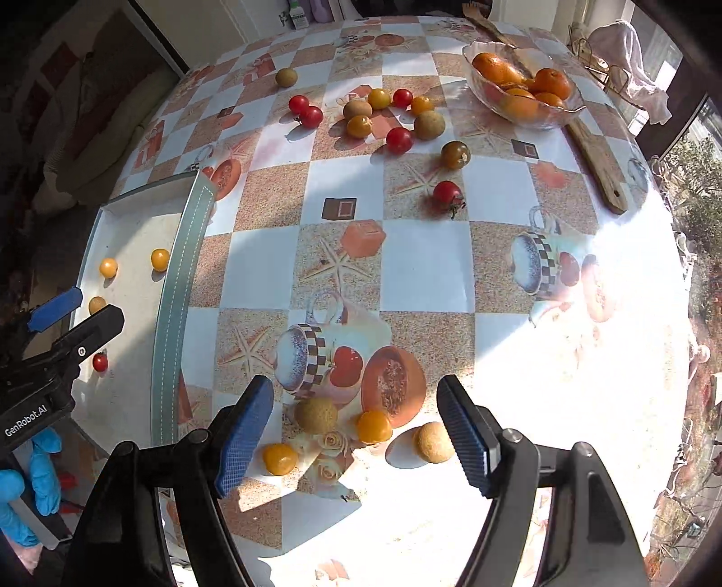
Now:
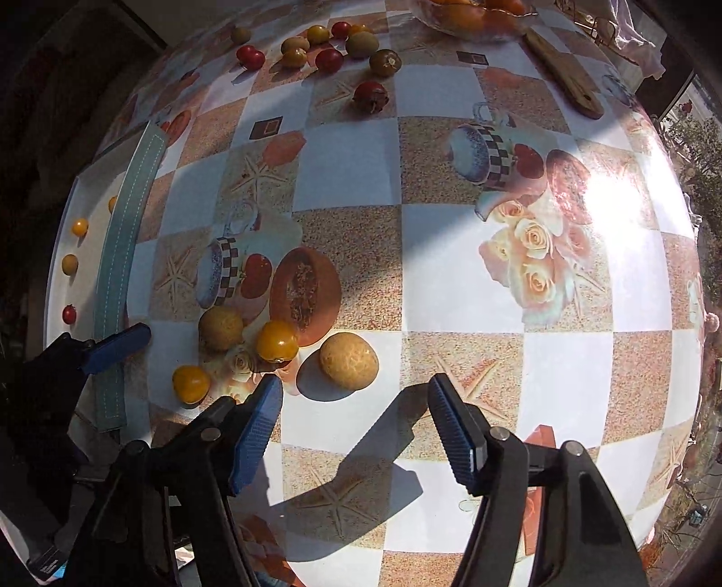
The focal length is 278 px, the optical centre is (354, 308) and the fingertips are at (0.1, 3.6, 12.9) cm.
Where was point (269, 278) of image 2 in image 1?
[360, 371]
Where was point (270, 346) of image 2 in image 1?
[373, 434]
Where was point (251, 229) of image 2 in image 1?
[337, 321]
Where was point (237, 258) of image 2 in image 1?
[324, 347]
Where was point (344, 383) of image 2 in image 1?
[438, 461]
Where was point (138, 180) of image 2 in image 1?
[189, 238]
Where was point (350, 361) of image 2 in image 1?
[444, 446]
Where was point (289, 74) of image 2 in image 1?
[353, 144]
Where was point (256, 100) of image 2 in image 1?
[321, 168]
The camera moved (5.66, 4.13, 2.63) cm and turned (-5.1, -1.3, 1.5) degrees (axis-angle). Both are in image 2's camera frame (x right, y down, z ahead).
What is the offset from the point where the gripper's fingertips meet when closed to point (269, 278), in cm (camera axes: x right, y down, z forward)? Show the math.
Same point in image 1: (360, 371)
Lens distortion: small
Without the rotation = (360, 371) rotated by (5.1, 1.3, -1.5) degrees = (367, 345)
Parallax in x = 367 - 269 = 98 px
Pixels from centre = 367 - 354 = 13 px
Depth = (focal length * move right - pixels from centre * move ahead) / parallax = (278 * 5.66 - 13 * 2.63) / 98 = (1573.48 - 34.19) / 98 = 1539.29 / 98 = 15.7 cm
Right of the camera ~ -5.0 cm
Down from the camera ~ -1.7 cm
From the fingertips = (right, down, depth) - fingertips = (-5.0, -1.7, 15.7) - (0.1, 3.6, 12.9) = (-5.1, -5.3, 2.8) cm
Is that point where the fingertips would close? no
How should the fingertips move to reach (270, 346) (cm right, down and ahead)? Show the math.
Same point in image 1: (373, 434)
Lens distortion: small
Without the rotation = (373, 434) rotated by (5.1, 1.3, -1.5) degrees = (381, 405)
Parallax in x = 381 - 270 = 111 px
Pixels from centre = 381 - 354 = 27 px
Depth = (focal length * move right - pixels from centre * move ahead) / parallax = (278 * 5.66 - 27 * 2.63) / 111 = (1573.48 - 71.01) / 111 = 1502.47 / 111 = 13.5 cm
Right of the camera = (x - centre x) * depth / focal length = (270 - 354) * 13.5 / 278 = -4.1 cm
Down from the camera = (y - centre y) * depth / focal length = (346 - 308) * 13.5 / 278 = 1.8 cm
From the fingertips = (right, down, depth) - fingertips = (-4.1, 1.8, 13.5) - (0.1, 3.6, 12.9) = (-4.2, -1.8, 0.6) cm
Is that point where the fingertips would close? maybe
